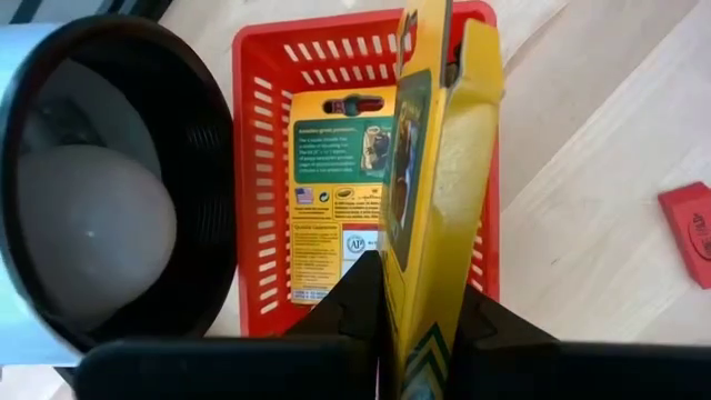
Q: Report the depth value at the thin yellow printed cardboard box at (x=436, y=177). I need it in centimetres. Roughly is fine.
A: Looks like 5 centimetres.
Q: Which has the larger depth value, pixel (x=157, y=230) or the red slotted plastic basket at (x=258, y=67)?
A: The red slotted plastic basket at (x=258, y=67) is more distant.
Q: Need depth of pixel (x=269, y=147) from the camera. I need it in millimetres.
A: 180 millimetres, roughly.
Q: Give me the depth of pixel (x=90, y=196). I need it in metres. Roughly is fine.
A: 0.11 metres from the camera.
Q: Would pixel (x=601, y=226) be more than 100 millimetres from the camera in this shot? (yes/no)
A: Yes
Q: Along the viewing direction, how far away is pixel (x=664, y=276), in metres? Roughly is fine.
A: 0.19 metres from the camera.
